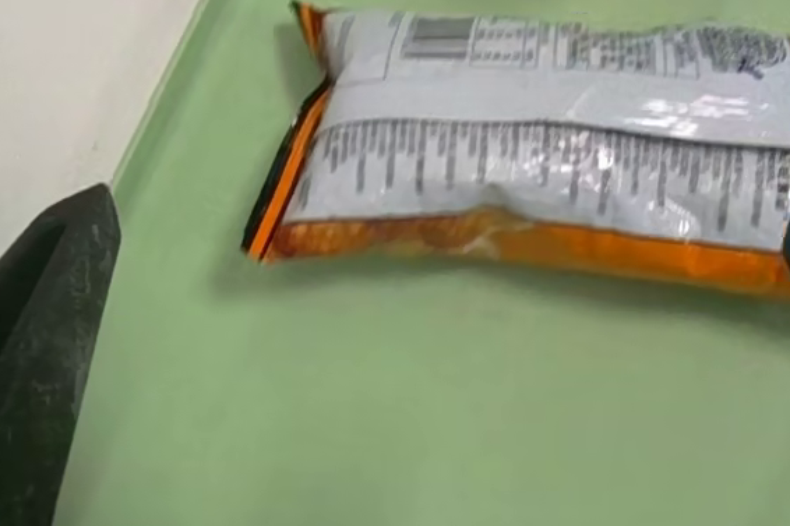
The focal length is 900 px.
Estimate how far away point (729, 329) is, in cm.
29.9
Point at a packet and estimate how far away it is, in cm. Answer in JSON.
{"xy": [501, 138], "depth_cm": 25.9}
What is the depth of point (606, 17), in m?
0.320
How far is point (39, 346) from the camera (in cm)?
9.5
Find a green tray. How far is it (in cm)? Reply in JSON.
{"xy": [458, 490], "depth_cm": 30.2}
